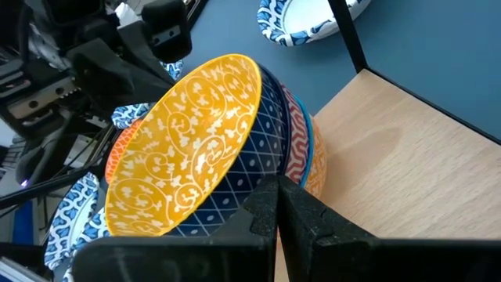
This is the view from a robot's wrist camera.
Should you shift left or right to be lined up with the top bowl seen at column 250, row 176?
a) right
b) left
b) left
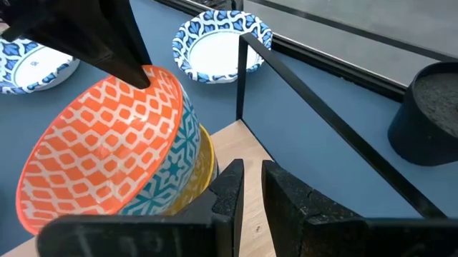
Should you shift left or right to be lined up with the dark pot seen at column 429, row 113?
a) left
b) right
b) right
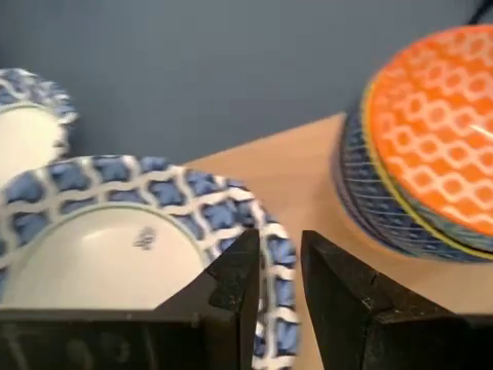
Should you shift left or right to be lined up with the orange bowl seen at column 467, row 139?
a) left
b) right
b) right
